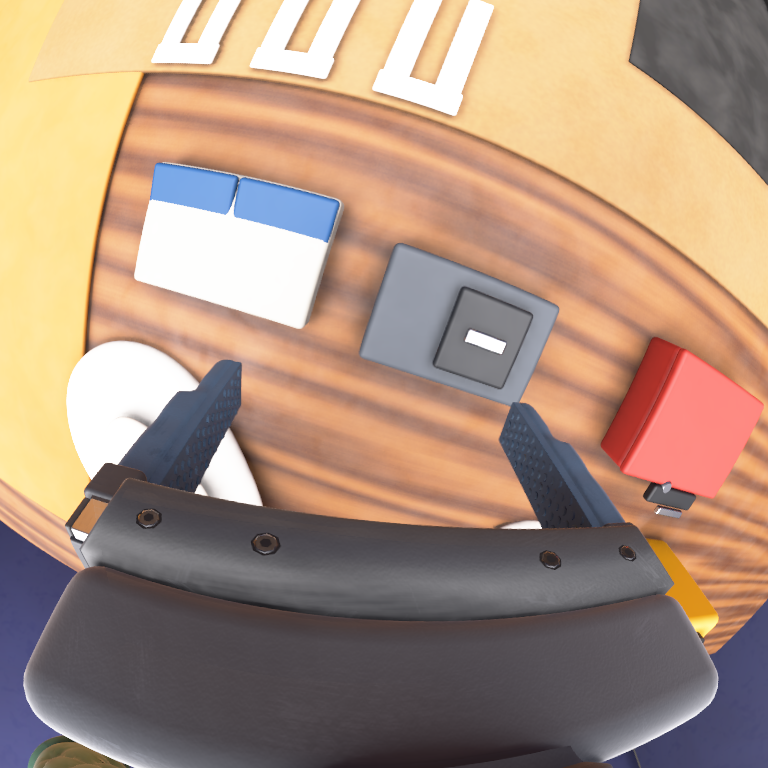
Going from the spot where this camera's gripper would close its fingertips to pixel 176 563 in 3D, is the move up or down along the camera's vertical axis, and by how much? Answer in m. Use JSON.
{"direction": "down", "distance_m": 0.019}

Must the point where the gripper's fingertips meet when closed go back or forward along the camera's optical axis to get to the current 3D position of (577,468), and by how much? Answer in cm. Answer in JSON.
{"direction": "back", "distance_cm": 3.9}

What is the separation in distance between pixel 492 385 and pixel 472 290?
6.5 centimetres

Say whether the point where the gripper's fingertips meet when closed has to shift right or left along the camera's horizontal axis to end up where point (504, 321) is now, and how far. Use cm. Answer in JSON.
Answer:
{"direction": "right", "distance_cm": 7.8}

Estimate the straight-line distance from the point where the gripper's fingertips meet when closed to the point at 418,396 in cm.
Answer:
13.7

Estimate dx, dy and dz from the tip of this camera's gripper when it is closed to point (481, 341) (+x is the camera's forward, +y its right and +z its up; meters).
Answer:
(0.079, 0.063, 0.034)

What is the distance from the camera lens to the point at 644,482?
1.048ft

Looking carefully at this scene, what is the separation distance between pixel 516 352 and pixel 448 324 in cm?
4.9

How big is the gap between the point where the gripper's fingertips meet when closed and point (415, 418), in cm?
14.4

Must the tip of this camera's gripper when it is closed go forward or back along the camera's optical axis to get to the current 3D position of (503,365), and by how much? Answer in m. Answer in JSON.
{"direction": "forward", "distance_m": 0.088}

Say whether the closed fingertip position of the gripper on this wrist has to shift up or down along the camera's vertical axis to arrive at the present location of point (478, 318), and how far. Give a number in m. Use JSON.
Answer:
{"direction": "up", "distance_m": 0.049}

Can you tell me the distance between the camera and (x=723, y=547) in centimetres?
37.1

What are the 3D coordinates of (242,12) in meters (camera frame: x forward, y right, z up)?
(0.172, -0.105, 0.275)

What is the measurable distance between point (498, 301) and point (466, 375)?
0.05m

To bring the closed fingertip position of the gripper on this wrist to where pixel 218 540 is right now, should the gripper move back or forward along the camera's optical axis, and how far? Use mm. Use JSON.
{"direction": "back", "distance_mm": 99}

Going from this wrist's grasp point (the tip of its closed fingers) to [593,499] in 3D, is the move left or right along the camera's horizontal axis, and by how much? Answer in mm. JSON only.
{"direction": "right", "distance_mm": 65}

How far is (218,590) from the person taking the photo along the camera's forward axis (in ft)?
0.15

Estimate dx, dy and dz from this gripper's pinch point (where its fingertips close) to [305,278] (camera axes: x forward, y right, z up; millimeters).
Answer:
(82, -48, 76)

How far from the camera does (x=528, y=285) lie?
0.840ft

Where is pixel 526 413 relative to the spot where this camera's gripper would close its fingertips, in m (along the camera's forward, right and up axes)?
(-0.006, 0.060, -0.004)
